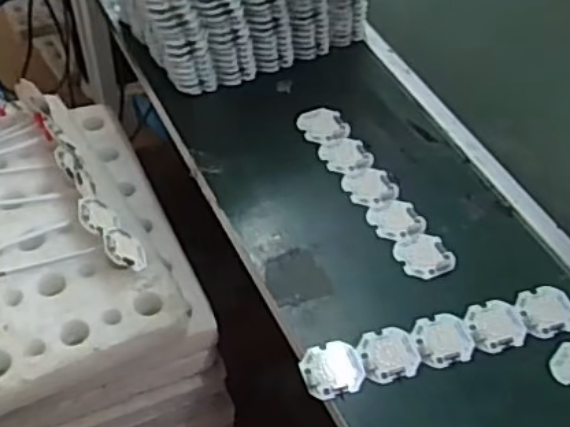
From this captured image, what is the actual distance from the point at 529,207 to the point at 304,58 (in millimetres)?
309

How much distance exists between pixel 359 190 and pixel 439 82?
1164 mm

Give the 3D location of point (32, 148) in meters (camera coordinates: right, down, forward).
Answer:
(-0.270, -0.069, 0.827)

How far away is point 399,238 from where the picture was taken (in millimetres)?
688

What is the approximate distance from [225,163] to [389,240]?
18.0cm

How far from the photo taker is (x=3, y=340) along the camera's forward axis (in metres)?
0.66

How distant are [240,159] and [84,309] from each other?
20.6cm

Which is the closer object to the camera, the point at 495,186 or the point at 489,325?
the point at 489,325

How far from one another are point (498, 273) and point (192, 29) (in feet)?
1.23

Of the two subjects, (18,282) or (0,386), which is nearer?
(0,386)

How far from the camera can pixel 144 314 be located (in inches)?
27.47

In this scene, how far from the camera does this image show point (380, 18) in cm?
200.9

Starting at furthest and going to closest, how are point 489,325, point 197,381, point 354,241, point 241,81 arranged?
1. point 241,81
2. point 197,381
3. point 354,241
4. point 489,325

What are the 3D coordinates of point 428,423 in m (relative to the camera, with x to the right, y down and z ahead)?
(0.107, 0.158, 0.559)

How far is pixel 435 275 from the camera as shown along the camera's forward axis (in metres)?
0.66

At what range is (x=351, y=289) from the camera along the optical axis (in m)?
0.65

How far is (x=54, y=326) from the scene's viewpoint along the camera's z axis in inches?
26.71

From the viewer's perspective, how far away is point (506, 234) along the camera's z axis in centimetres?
70.1

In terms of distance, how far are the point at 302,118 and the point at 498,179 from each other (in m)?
0.21

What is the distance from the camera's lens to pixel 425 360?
601 millimetres

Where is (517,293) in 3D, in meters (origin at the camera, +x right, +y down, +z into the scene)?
(0.201, 0.069, 0.652)

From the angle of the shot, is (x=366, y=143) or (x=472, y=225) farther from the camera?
(x=366, y=143)

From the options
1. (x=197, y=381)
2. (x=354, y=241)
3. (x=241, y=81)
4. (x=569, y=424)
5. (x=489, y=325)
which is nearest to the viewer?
(x=569, y=424)
